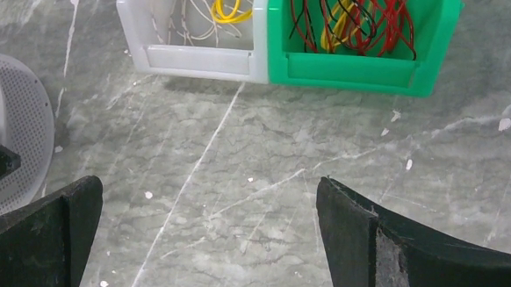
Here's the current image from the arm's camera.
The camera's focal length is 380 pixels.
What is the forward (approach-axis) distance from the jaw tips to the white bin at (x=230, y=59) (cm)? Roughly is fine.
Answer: 16 centimeters
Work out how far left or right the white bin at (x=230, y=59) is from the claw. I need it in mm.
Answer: 11 millimeters right
